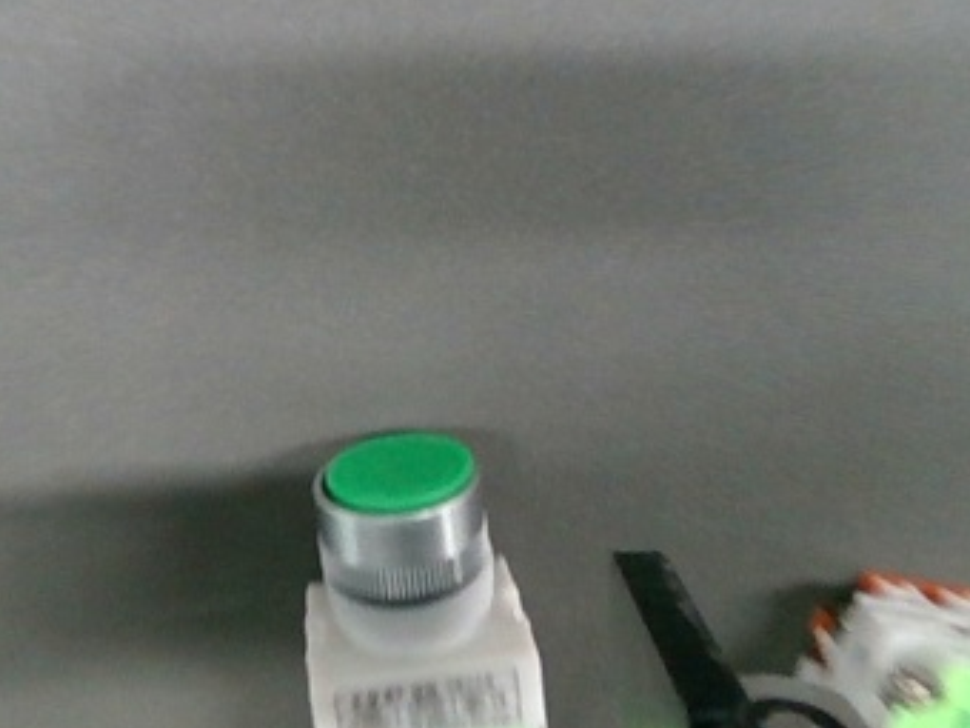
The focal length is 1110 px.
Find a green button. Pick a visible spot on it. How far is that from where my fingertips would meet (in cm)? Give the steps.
Where the fingertips would meet: pixel (295, 630), depth ≈ 16.4 cm
Green button: pixel (397, 472), depth ≈ 17.5 cm
Ahead = object depth - fingertip depth = 17.5 - 16.4 = 1.1 cm
Right of the fingertips ≈ 1.6 cm
Down from the fingertips ≈ -2.1 cm
Total distance = sqrt(ahead^2 + right^2 + down^2) = sqrt(1.1^2 + 1.6^2 + (-2.1)^2) = 2.9 cm
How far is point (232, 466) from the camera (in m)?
0.191
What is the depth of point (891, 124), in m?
0.184
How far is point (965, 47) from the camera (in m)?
0.182
